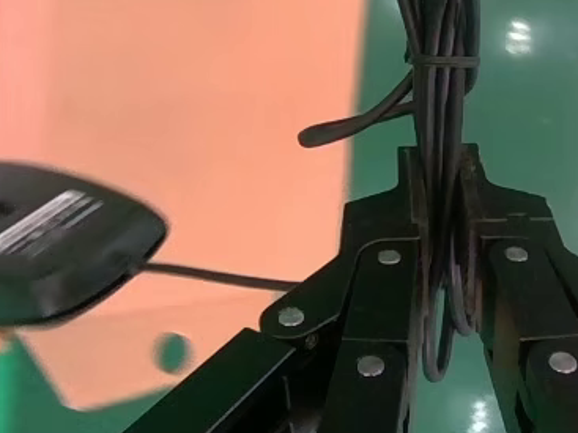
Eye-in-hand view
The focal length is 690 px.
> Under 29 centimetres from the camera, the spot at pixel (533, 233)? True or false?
true
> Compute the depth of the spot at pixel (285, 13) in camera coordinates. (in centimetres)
46.7 centimetres from the camera.
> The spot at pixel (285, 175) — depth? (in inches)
Somewhere near 19.2 inches.
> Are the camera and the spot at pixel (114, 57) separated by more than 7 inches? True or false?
true
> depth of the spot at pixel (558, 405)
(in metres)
Depth: 0.078 metres.
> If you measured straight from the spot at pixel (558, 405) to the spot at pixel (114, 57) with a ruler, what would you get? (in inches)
I get 14.2 inches.
